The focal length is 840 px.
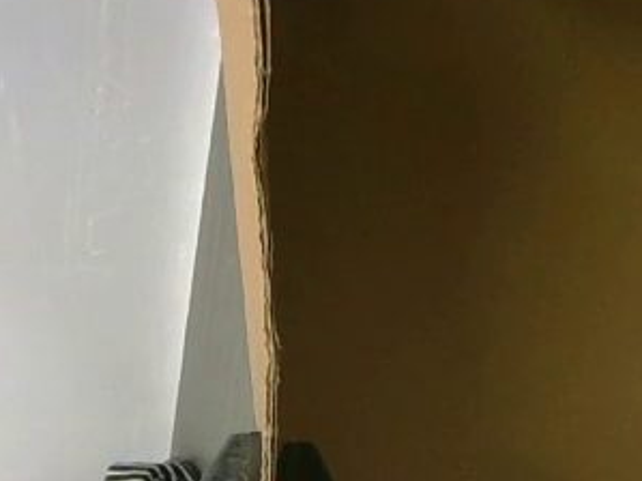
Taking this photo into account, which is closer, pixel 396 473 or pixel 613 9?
pixel 396 473

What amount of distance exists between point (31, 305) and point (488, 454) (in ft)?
1.893

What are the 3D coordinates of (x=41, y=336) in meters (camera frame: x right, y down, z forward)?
(-0.239, 0.081, 0.702)

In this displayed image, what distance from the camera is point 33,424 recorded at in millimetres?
729

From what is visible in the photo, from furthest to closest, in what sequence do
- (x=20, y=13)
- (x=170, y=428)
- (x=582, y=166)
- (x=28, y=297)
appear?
1. (x=170, y=428)
2. (x=28, y=297)
3. (x=20, y=13)
4. (x=582, y=166)

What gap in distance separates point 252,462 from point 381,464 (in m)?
0.061

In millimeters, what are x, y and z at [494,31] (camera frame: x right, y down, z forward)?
(39, -46, 198)

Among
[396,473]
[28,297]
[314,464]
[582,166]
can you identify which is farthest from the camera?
[28,297]

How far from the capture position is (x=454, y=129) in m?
0.194

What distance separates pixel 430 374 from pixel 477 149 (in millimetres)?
52

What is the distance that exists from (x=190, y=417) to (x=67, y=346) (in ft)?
0.406

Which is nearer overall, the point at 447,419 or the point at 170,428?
the point at 447,419

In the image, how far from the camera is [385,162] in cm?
18.9

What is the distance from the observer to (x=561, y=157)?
0.198 m

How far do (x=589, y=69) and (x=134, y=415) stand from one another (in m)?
0.653

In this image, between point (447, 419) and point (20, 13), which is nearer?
point (447, 419)

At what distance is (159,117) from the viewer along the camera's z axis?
68.0 cm

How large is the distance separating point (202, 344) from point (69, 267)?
0.129 m

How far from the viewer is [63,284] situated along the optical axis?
694 mm

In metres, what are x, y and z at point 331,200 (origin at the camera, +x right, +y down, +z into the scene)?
(0.002, -0.008, 0.185)

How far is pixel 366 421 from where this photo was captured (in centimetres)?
17.9

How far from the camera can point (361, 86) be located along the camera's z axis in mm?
190

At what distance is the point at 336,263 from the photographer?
0.602 ft
